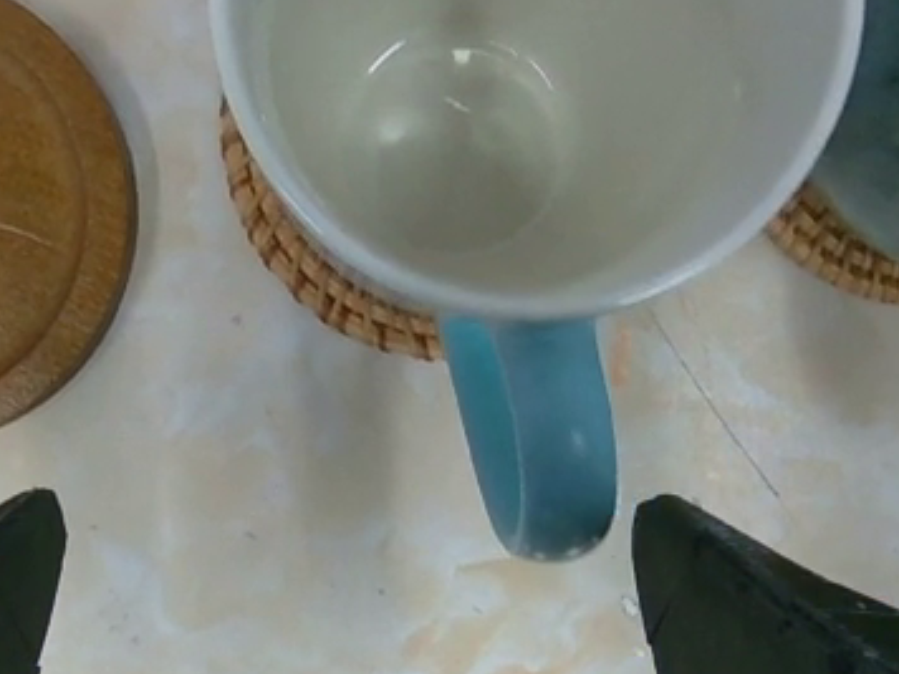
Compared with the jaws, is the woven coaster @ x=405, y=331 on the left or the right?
Right, no doubt.
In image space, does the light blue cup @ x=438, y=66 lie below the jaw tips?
No.
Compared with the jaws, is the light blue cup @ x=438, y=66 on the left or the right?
Right, no doubt.
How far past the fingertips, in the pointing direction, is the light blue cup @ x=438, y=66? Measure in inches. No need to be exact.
The light blue cup @ x=438, y=66 is 4 inches ahead.
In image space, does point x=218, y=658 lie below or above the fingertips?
Point x=218, y=658 appears below the fingertips in the image.
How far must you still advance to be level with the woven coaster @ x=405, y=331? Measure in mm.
Still 76 millimetres.
